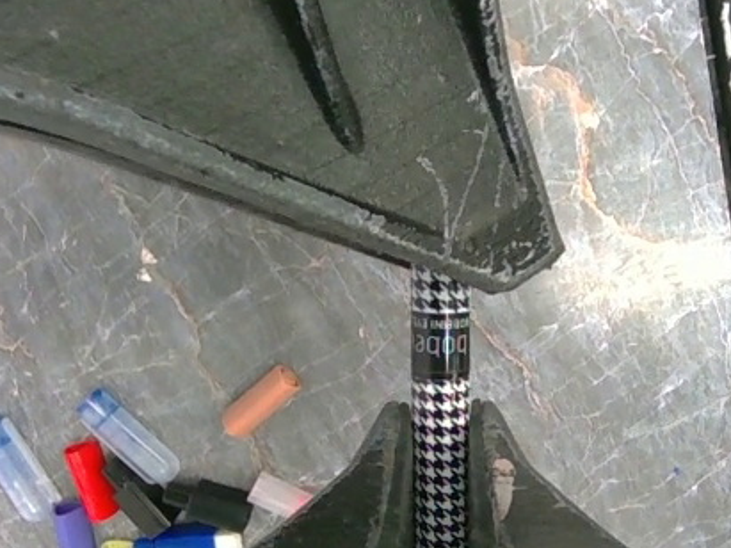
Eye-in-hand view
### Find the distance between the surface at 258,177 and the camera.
That's 88 millimetres.

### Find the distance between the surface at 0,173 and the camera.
That's 294 millimetres.

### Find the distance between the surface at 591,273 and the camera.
That's 273 millimetres.

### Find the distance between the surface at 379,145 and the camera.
That's 95 millimetres.

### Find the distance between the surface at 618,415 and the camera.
That's 280 millimetres.

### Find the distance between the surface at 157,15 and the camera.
That's 82 millimetres.

